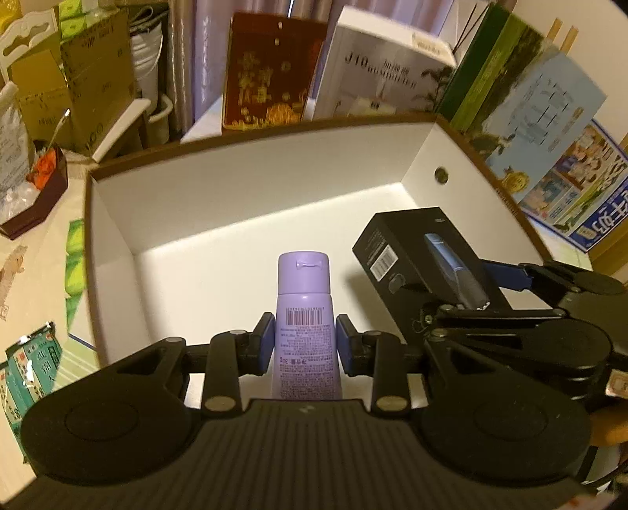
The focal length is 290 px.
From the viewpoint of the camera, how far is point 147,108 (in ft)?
3.05

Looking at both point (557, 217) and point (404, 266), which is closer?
point (404, 266)

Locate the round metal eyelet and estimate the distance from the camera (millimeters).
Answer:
(440,175), 307 millimeters

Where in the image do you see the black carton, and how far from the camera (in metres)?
(424, 263), 0.176 metres

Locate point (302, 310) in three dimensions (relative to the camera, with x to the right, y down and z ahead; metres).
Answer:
(-0.002, 0.029, 0.137)

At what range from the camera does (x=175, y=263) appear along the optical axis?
0.26 meters

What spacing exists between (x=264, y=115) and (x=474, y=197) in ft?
0.88

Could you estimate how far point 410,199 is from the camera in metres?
0.36

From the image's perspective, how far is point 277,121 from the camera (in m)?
0.35

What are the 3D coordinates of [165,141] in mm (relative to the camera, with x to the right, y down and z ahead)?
(-701, -537, 1263)

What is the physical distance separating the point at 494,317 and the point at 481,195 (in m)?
0.20

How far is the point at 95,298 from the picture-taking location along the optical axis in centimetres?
12.6

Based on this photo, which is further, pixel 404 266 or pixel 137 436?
pixel 404 266

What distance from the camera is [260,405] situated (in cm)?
6.0

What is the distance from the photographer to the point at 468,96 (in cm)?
25.5

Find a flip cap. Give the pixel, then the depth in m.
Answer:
(303, 274), 0.145 m

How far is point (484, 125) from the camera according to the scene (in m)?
0.28

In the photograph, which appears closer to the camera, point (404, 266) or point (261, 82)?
point (404, 266)

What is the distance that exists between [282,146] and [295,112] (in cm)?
14.9

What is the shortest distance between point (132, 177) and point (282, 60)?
213 millimetres
